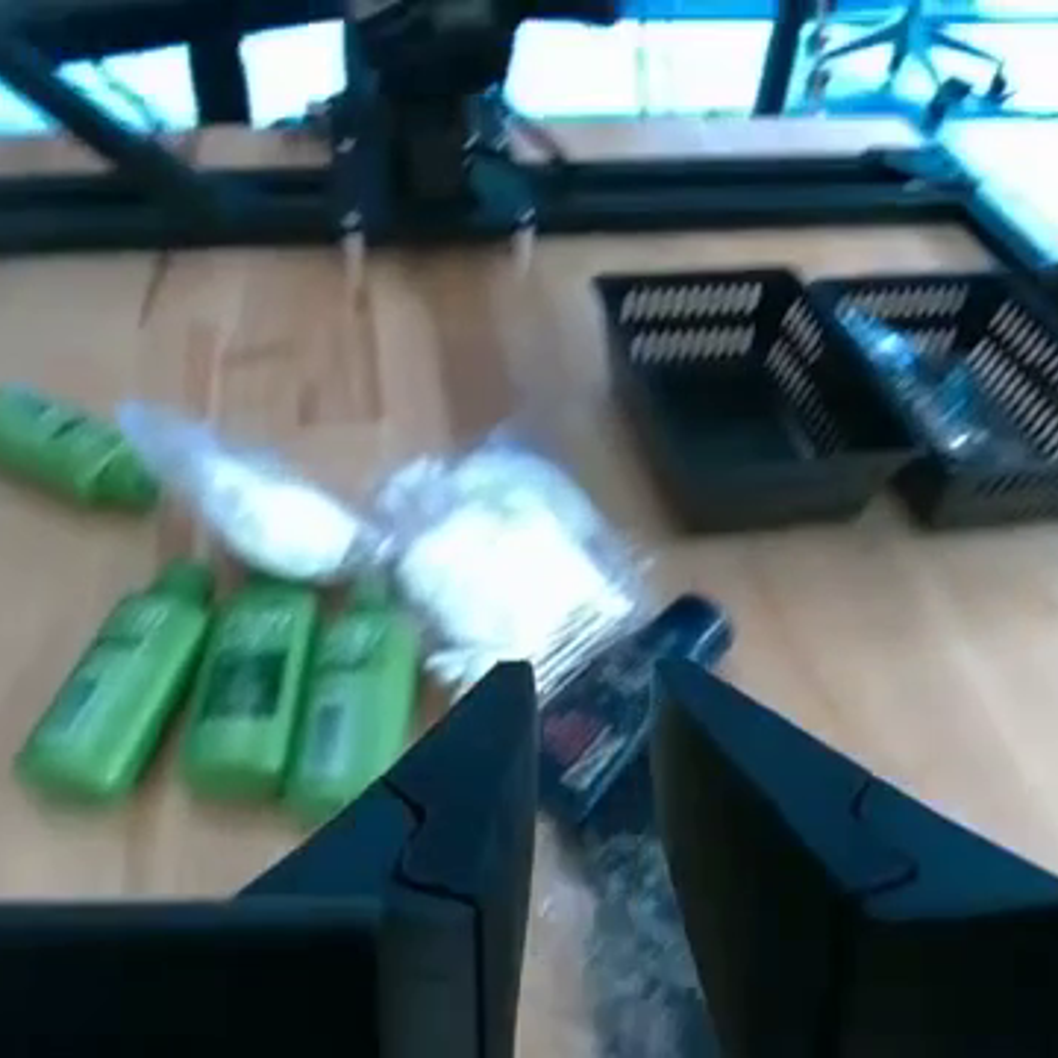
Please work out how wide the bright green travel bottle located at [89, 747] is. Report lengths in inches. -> ~1.5 in
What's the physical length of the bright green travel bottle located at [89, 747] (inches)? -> ~3.9 in
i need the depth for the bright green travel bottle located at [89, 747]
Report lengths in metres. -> ~0.312 m
